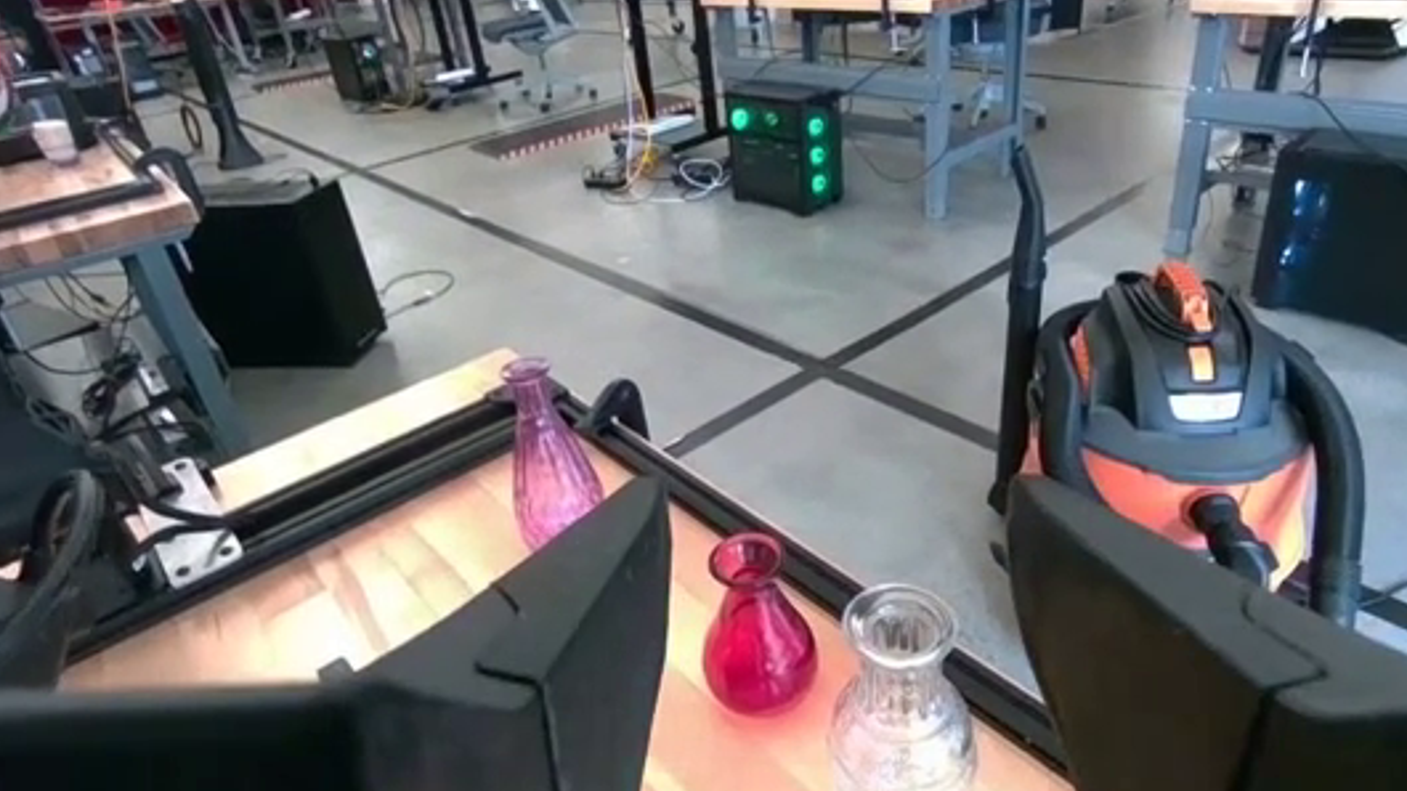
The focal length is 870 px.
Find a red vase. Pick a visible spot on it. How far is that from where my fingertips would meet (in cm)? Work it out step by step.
Where the fingertips would meet: at (829, 527), depth ≈ 10.9 cm
Red vase: at (757, 651), depth ≈ 49.5 cm
Ahead = object depth − fingertip depth = 49.5 − 10.9 = 38.6 cm
Right of the fingertips ≈ -0.3 cm
Down from the fingertips ≈ 13.7 cm
Distance = √(ahead² + right² + down²) = √(38.6² + (-0.3)² + 13.7²) = 41.0 cm
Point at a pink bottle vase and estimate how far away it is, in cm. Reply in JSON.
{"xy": [556, 487], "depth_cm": 63.9}
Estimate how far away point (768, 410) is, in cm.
238.2
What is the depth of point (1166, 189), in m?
3.504
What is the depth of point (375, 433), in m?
0.822
